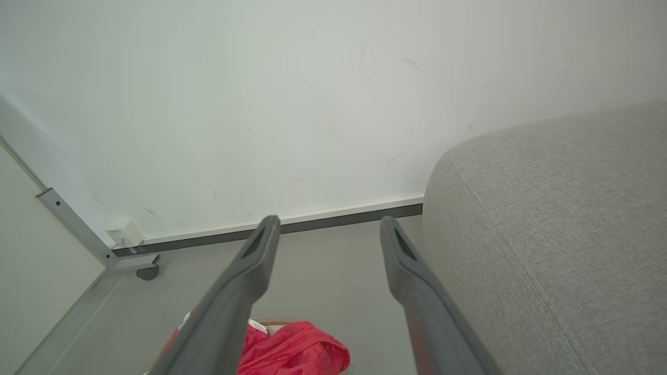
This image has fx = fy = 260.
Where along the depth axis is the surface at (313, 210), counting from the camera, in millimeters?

Approximately 813 millimeters.

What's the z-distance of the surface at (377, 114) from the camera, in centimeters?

Somewhere near 62.4 centimeters.

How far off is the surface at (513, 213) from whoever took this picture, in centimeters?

Depth: 26.5 centimeters.

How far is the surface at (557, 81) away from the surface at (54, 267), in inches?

I get 54.1 inches.

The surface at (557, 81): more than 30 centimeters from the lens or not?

yes

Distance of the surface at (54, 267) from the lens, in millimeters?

The depth is 682 millimeters.

